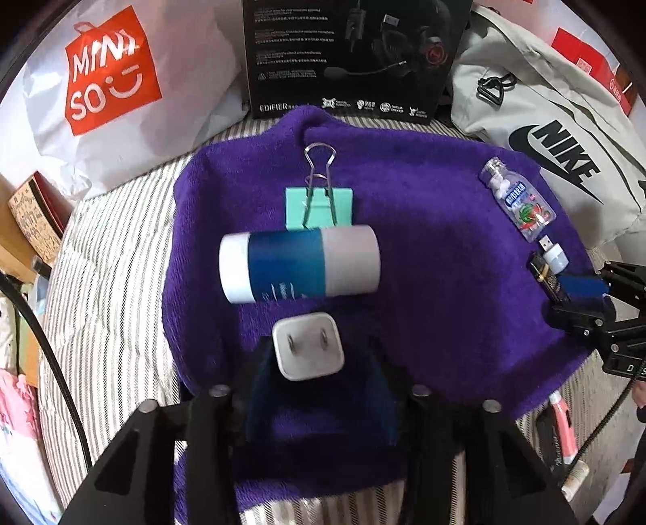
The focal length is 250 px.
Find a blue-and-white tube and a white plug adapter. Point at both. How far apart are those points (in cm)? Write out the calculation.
Blue-and-white tube: at (299, 267), depth ≈ 10.9 cm
White plug adapter: at (309, 347), depth ≈ 9.9 cm
Difference in the image plane ≈ 3.4 cm
Depth difference = 10.9 - 9.9 = 1.0 cm
Total distance = sqrt(difference in the image plane^2 + depth difference^2) = sqrt(3.4^2 + 1.0^2) = 3.5 cm
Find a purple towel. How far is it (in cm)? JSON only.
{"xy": [444, 290], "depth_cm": 14.3}
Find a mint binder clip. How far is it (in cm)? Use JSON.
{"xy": [319, 202], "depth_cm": 14.6}
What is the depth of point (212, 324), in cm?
10.7
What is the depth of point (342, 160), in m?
0.17
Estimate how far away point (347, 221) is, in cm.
15.2
